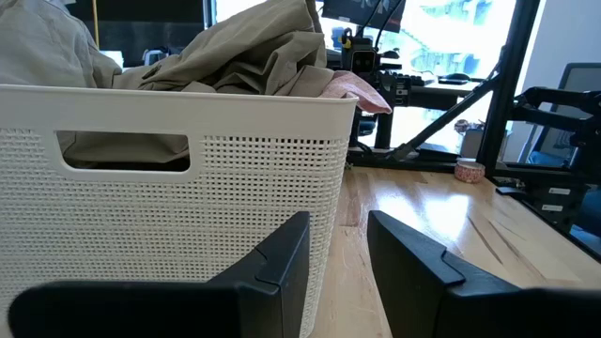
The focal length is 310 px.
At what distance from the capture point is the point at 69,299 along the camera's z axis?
0.035 meters

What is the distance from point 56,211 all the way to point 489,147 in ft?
2.979

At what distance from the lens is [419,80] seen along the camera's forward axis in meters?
1.151

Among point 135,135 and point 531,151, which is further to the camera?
point 531,151

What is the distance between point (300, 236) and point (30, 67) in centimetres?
31.9

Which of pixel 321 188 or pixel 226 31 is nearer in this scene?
pixel 321 188

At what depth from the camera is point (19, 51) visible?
0.855 ft

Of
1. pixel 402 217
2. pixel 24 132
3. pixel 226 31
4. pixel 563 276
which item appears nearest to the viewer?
pixel 24 132

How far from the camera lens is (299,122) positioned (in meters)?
0.194

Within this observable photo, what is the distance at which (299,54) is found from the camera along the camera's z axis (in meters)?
0.288

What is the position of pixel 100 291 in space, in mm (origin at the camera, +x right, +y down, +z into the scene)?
(-24, 14, 35)

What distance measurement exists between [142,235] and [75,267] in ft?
0.207

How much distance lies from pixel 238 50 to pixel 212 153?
138 millimetres

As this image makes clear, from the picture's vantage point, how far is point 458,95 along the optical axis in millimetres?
1117

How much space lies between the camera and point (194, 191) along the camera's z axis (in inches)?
8.40

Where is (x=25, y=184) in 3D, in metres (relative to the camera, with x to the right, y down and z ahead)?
(-0.187, 0.009, 0.203)

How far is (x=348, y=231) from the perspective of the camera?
542mm

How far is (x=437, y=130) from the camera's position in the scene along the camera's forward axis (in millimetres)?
882

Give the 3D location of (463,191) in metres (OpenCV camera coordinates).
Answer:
(0.387, 0.048, 0.730)

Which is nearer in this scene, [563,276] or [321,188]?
[321,188]

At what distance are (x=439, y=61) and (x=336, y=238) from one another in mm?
3472

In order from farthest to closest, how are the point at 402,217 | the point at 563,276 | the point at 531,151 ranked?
the point at 531,151 > the point at 402,217 > the point at 563,276

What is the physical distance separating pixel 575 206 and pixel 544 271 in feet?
1.919
